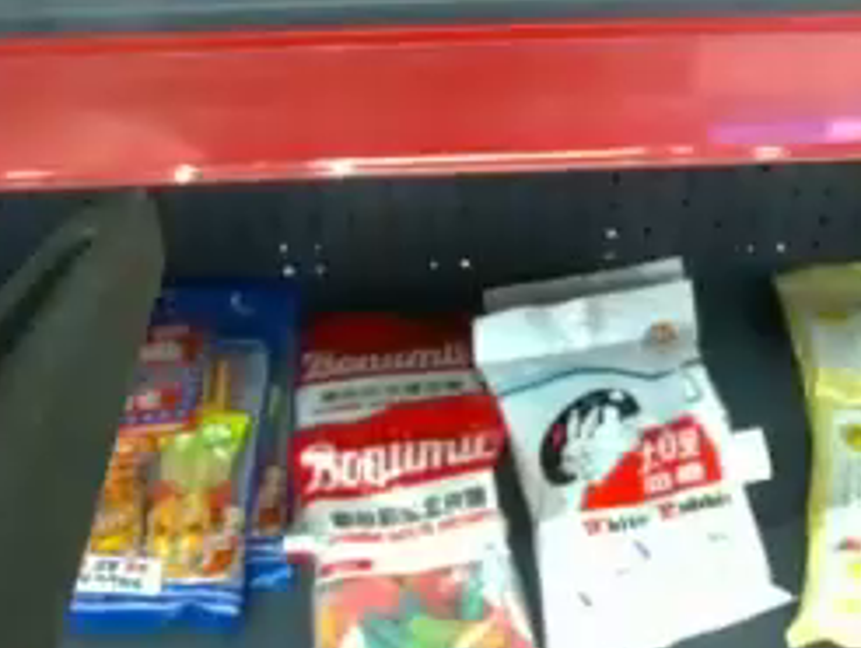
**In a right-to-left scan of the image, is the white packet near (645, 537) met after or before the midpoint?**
before

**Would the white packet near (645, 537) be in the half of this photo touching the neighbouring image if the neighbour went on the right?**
yes

